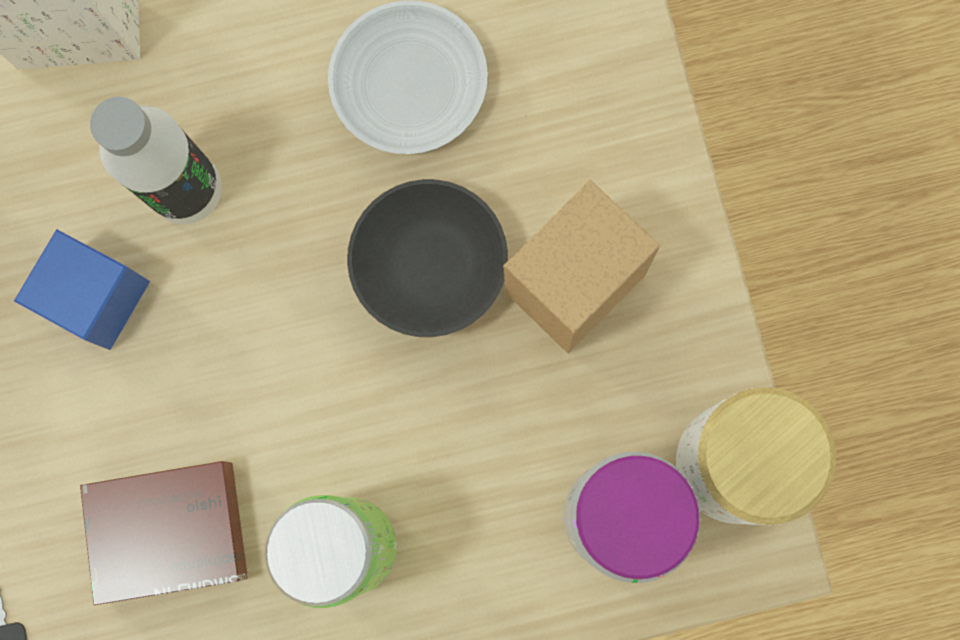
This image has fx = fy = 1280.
(1) I'm trying to tell which is farther from the camera, the bottle at column 155, row 160 or the surface at column 393, row 102.
Solution: surface at column 393, row 102
(2) How far does the camera sit from the cube at column 82, row 290 (centimetres)? Digits only.
Solution: 77.0
(3) What distance separates the surface at column 826, row 412 from the camera (centimetres)? Digits only.
Solution: 157.1
(4) Tell me the distance between the camera and the box at column 163, row 532. (in centimetres) Digits only.
Solution: 77.0
(5) Who is nearer to the camera, the can at column 758, row 457 or the surface at column 845, row 271?
Solution: can at column 758, row 457
(6) Calculate the distance from the cube at column 82, row 290 to the bottle at column 155, row 160. (in centimetres) Digits only.
Solution: 10.6
(7) Work out how far the surface at column 400, row 568 is from the camera's viewpoint. (in centimetres) Digits only.
Solution: 78.9
(8) Identify the one closer to the camera: the surface at column 919, row 534 or the surface at column 66, row 520.
Solution: surface at column 66, row 520
